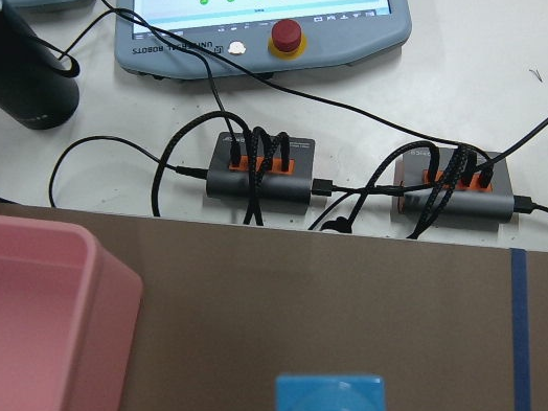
1. Is pixel (110,369) nearer the camera than pixel (545,73) is?
yes
2. how about pixel (448,23), is it farther than 40 cm from the camera
yes
3. Tell me whether pixel (196,233) is closer to the camera than pixel (88,142).
yes
4. How far is the small blue block near (329,405) from where the picture was taken? Report lengths in centimetres. Leave out the unit.
13.5
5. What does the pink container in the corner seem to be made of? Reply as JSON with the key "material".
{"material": "plastic"}
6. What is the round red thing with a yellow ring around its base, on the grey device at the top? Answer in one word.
Button
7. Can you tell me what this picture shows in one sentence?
A view down onto a brown surface with a pink bin and a blue object at its edges, beside a white surface holding two grey hubs with black cables plugged in and a grey control device with a screen.
